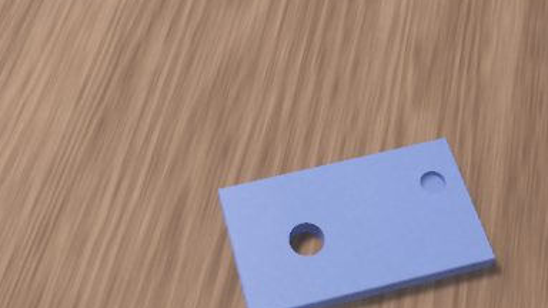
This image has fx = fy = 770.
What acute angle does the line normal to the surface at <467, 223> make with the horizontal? ~90°
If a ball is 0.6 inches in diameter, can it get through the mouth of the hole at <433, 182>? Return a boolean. false
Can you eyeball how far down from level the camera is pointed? ~61°
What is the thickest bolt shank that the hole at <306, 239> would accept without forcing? ~0.6 inches
